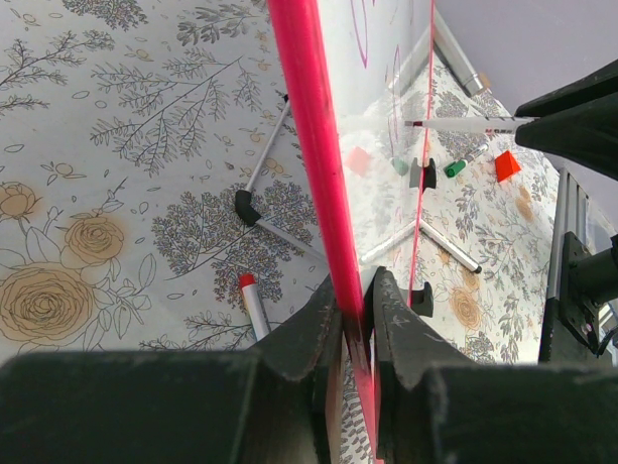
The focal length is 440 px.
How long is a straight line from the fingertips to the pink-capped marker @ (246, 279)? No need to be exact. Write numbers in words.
Fourteen centimetres.
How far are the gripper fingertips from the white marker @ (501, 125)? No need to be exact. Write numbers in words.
Fifteen centimetres.
